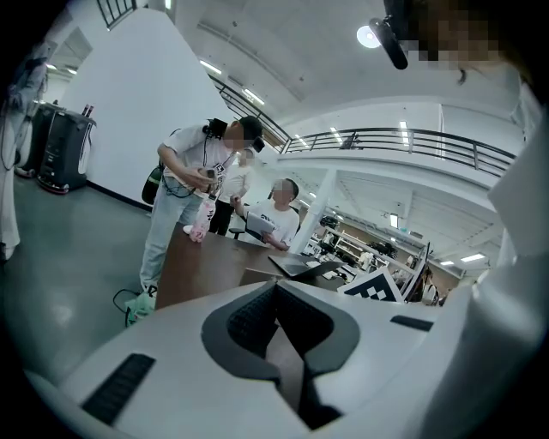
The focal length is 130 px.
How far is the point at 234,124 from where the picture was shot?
2.220 ft

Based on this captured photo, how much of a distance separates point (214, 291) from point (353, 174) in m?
3.00

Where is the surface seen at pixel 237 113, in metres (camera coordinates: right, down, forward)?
(-1.228, -3.484, 3.465)

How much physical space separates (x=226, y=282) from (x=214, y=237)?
342 millimetres

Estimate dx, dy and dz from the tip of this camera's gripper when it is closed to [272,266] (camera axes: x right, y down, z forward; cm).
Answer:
(-2.0, 19.4, 55.0)

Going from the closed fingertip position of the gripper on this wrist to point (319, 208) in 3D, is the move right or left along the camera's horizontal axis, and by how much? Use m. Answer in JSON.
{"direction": "right", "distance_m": 0.919}

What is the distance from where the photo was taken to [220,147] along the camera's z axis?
0.76 metres

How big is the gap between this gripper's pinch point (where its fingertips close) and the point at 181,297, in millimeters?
293

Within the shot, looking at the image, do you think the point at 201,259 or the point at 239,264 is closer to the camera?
the point at 201,259

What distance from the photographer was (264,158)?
14.268ft

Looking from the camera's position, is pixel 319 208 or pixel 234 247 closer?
pixel 234 247

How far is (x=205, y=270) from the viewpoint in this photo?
376 mm

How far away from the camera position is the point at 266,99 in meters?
5.12

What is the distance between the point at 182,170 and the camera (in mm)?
548

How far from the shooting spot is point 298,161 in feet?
11.63

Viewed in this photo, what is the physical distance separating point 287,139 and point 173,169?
4944 mm

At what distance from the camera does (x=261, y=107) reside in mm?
5487

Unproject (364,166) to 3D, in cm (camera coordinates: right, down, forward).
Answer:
(174.8, -103.3, 213.5)

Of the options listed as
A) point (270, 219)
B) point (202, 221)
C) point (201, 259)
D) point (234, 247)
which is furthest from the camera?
point (270, 219)

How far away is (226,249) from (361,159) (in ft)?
9.41

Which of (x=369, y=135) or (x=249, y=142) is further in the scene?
(x=369, y=135)

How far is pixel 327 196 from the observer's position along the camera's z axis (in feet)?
8.54

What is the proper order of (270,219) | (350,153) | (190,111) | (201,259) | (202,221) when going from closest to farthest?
(201,259) → (202,221) → (270,219) → (190,111) → (350,153)

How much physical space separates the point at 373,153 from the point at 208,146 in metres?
2.77

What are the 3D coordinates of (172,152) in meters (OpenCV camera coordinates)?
(-0.561, -0.372, 0.558)

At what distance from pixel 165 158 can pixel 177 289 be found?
67.9 centimetres

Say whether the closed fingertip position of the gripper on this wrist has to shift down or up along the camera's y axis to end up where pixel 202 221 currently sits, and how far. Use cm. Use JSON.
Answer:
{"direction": "up", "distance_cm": 4.4}
